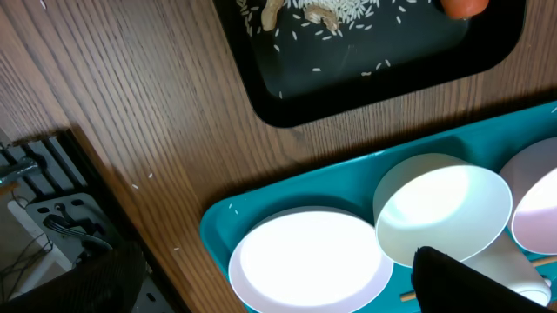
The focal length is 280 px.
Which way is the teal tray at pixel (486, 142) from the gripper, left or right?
right
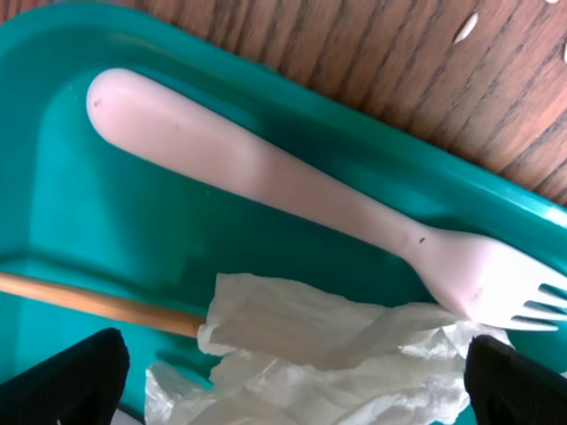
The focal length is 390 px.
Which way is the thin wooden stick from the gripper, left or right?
left
